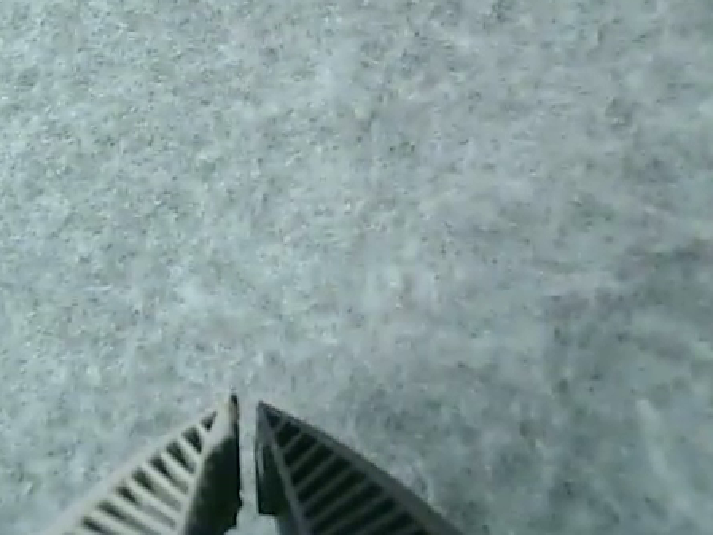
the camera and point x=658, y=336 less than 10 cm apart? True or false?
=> False.
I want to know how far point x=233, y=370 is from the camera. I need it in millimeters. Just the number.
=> 188
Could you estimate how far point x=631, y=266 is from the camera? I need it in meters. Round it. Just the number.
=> 0.19
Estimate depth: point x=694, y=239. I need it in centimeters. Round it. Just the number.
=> 19
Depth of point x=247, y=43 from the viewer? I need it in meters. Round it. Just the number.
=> 0.23
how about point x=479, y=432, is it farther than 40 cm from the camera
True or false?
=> False.
